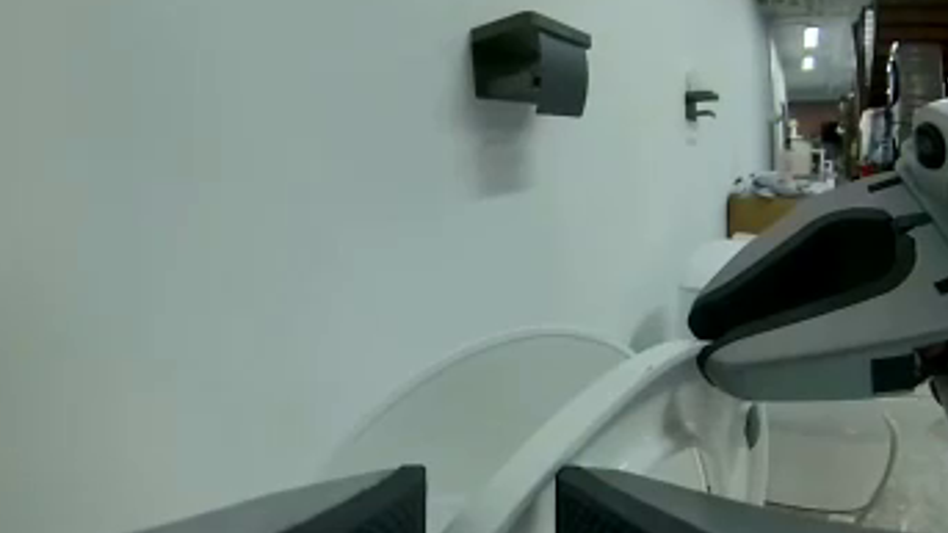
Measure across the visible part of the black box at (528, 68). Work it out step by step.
Actual span ≈ 11.9 cm
Edges: (526, 104), (532, 13)
Span in the image = sqrt((532 - 526)^2 + (104 - 13)^2) = 91 px
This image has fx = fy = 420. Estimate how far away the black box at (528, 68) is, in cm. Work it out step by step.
Depth = focal length * actual span / span in the image = 420 * 11.9 / 91 = 54.9 cm
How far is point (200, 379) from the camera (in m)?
0.333
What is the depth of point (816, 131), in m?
4.875
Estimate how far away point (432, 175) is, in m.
0.525
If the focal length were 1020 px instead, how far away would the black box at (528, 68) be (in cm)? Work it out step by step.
Depth = focal length * actual span / span in the image = 1020 * 11.9 / 91 = 133.4 cm
